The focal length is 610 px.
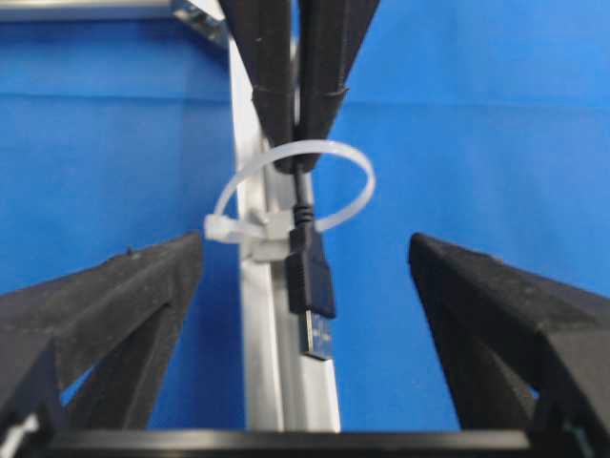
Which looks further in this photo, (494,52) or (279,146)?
(494,52)

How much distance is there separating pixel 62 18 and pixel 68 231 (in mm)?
132

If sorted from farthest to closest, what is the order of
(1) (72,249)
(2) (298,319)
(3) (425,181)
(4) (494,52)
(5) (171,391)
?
1. (4) (494,52)
2. (3) (425,181)
3. (1) (72,249)
4. (5) (171,391)
5. (2) (298,319)

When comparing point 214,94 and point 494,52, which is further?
point 494,52

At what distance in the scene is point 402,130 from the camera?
29.7cm

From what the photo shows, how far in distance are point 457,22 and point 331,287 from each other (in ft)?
0.728

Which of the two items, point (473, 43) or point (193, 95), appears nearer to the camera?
point (193, 95)

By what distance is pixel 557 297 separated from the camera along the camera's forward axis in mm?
97

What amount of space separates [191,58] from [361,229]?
13.0cm

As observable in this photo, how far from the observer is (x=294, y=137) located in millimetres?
203

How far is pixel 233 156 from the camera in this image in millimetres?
281

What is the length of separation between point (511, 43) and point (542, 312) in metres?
0.285

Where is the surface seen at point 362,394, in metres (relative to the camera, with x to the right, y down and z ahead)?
(0.025, 0.063, 0.224)

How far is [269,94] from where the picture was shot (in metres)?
0.185

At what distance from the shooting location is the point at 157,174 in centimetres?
27.3

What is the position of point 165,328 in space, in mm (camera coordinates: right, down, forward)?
(-29, 23, 134)

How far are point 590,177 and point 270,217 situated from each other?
0.541ft

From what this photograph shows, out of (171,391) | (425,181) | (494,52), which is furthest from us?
(494,52)

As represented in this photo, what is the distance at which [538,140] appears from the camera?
299 mm

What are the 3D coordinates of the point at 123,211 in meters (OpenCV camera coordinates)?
(-0.073, -0.006, 0.261)

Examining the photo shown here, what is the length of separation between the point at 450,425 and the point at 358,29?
14.3 centimetres

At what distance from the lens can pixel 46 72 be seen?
0.990 feet

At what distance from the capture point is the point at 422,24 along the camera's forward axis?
34.1 centimetres
